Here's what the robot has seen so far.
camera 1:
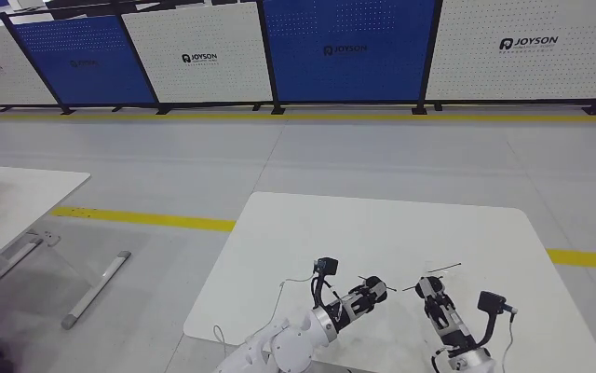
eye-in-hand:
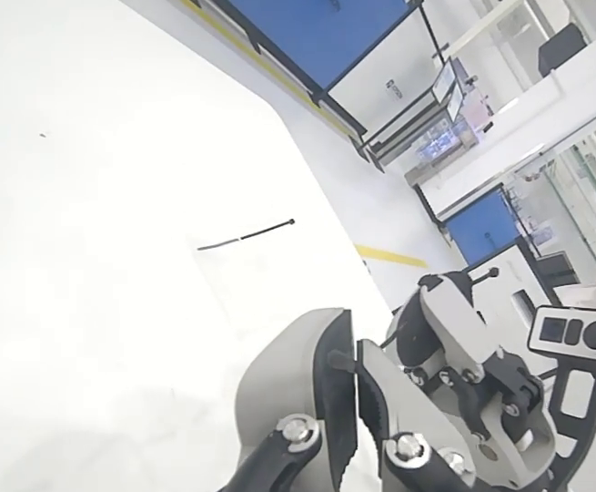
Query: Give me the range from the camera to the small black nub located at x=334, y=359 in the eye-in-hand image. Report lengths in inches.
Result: 4.2 inches.
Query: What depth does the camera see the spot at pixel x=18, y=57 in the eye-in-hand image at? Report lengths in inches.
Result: 12.7 inches.
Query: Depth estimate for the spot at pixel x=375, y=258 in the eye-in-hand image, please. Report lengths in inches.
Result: 104.6 inches.
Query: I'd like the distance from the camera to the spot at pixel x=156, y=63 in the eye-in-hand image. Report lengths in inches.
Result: 18.8 inches.
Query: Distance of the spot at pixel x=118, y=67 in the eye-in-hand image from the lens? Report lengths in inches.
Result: 16.3 inches.
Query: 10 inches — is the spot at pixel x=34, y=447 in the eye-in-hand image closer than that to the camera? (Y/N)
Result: Y.
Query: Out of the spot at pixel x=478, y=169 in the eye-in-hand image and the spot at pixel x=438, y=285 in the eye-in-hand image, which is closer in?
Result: The spot at pixel x=438, y=285 in the eye-in-hand image.
